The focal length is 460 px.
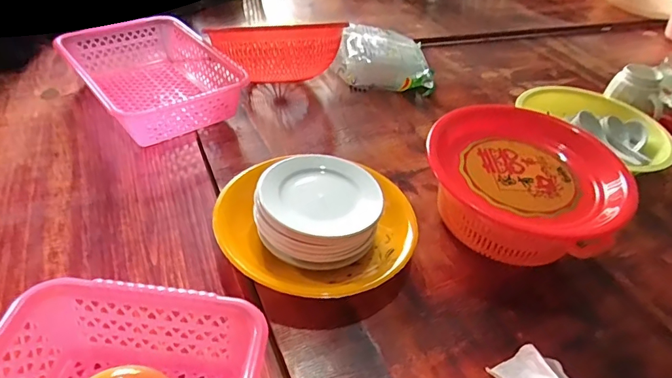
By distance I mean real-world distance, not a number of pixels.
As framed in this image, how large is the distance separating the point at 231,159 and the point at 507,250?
420 millimetres

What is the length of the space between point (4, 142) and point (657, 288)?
914 mm

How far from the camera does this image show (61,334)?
0.43 m

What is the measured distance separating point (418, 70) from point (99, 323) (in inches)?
27.74

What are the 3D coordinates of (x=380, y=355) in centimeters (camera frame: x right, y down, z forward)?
(4.6, 17.2, 47.6)

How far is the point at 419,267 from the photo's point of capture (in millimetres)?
567

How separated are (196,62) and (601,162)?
67.4 cm

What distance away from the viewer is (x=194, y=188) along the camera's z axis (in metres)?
0.64

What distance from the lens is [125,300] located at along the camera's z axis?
1.370 feet

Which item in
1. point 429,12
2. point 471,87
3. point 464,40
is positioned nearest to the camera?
point 471,87

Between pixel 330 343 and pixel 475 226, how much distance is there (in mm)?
224

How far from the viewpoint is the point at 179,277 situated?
523 mm

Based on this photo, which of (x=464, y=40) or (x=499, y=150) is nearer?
(x=499, y=150)

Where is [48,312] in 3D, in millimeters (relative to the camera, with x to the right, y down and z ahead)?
(-256, 110, 409)

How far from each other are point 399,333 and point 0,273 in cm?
44.1

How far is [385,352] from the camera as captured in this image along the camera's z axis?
0.48 metres

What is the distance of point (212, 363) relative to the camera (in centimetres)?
44.5

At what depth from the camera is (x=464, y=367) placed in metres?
0.47

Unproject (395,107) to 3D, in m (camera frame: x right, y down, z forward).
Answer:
(0.111, -0.153, 0.861)

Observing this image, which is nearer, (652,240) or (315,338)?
(315,338)

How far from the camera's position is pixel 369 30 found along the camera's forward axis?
97.3 centimetres

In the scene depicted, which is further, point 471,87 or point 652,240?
point 471,87

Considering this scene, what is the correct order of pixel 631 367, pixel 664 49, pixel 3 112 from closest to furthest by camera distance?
pixel 631 367, pixel 3 112, pixel 664 49
